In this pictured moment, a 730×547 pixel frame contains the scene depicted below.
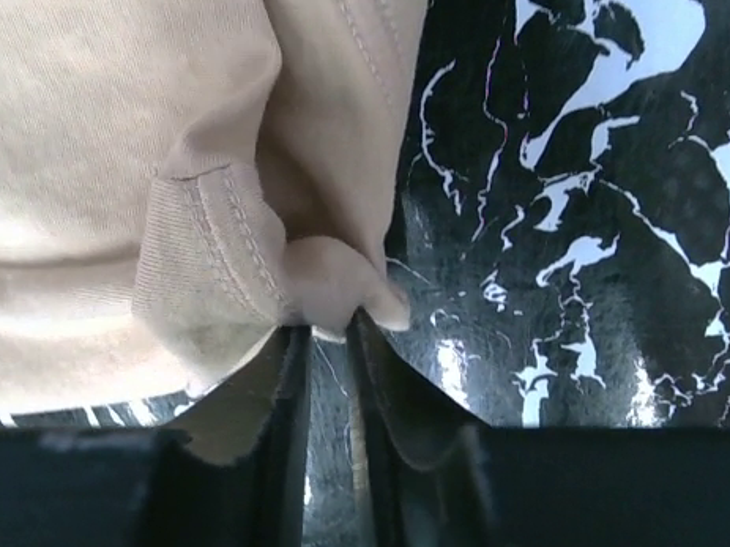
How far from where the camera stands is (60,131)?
0.449 feet

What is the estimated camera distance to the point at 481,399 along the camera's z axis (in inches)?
8.04

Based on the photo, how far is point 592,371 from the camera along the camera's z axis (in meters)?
0.194

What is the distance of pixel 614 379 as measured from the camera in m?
0.196

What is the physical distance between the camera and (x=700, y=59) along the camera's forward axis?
13.8 centimetres

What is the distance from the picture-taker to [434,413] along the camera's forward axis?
86 millimetres

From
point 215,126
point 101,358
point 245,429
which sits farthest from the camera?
point 101,358

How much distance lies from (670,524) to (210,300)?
0.359ft

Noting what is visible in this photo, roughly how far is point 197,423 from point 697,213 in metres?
0.137

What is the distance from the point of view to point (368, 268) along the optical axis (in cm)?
14.5

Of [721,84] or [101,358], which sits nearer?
[721,84]

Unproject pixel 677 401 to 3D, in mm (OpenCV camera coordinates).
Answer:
(98, 40, 199)

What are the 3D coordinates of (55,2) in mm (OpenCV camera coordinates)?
(-65, -57, 123)

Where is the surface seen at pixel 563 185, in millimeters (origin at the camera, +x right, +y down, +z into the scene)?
(50, -22, 158)

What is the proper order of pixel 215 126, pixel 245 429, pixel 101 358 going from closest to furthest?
pixel 245 429
pixel 215 126
pixel 101 358

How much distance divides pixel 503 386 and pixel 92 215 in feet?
0.435

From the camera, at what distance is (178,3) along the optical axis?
0.120 metres

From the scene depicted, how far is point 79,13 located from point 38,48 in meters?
0.013

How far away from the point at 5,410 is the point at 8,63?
108mm

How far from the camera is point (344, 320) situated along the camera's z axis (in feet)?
0.463

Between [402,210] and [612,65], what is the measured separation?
0.060 metres

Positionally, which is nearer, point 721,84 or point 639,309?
point 721,84

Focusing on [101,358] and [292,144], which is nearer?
[292,144]
